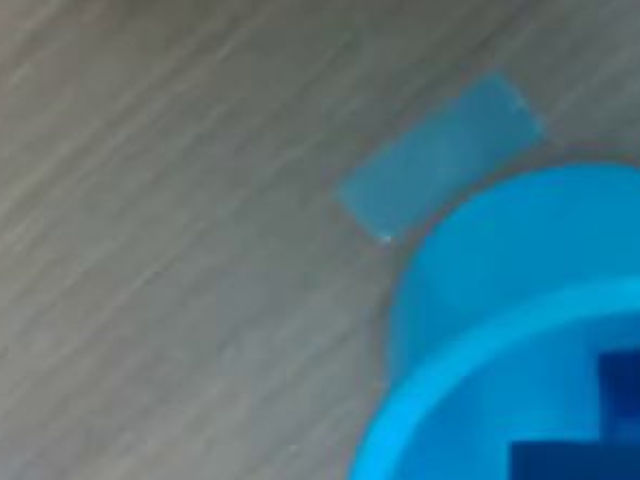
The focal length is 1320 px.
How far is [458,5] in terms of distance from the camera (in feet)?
0.867

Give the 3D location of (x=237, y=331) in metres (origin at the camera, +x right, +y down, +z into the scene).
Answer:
(-0.018, 0.020, 0.298)

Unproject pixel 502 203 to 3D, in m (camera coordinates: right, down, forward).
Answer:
(0.037, -0.007, 0.266)

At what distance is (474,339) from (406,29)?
3.16 inches

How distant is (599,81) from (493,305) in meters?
0.075

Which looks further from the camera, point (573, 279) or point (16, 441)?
point (16, 441)

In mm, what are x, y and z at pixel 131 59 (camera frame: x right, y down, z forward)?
(-39, -37, 272)

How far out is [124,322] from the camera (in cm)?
29.8

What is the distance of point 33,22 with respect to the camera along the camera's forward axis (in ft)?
0.885

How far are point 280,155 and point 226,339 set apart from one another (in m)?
0.046

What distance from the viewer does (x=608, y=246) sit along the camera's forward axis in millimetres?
227

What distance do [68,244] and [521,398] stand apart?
10.5cm

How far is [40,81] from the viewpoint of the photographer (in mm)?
275

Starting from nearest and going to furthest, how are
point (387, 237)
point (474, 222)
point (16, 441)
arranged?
point (474, 222) → point (387, 237) → point (16, 441)

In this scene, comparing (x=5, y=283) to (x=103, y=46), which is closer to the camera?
(x=103, y=46)

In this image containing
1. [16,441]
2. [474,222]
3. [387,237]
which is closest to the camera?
[474,222]

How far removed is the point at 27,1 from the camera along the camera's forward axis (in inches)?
10.55

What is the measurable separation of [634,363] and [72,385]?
0.125 metres

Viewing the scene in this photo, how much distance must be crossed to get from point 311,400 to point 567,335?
0.060 metres

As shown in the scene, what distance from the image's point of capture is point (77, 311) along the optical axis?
29.8 cm

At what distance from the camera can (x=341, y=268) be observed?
29.0 centimetres

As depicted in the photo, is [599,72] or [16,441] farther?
[16,441]

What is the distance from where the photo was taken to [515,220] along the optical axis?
25.4cm
